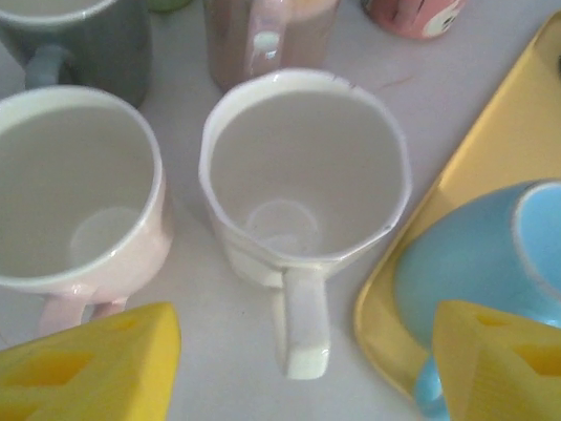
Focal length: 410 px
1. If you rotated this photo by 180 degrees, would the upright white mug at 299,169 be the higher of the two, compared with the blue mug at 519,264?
no
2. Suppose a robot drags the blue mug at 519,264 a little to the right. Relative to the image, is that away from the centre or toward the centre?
away from the centre
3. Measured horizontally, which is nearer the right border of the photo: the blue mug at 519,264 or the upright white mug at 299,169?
the blue mug
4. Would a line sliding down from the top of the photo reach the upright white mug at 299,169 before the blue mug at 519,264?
yes
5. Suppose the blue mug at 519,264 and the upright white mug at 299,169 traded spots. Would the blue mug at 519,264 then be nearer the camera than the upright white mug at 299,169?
no
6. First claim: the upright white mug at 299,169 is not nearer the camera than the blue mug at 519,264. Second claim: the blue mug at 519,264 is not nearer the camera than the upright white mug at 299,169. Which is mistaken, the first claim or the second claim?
the second claim
